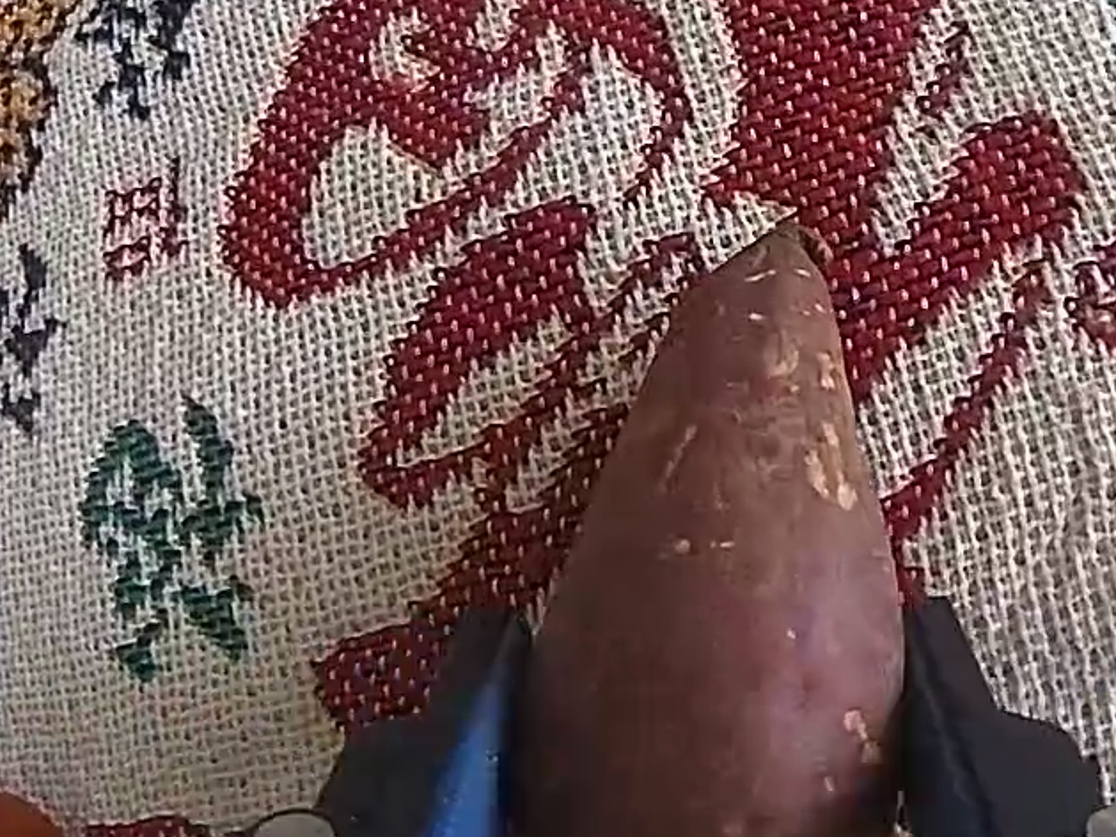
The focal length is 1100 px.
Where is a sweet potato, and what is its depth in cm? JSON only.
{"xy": [708, 759], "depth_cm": 9.5}
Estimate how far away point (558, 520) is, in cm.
13.7
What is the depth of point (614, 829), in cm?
9.6
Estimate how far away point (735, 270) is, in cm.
12.0
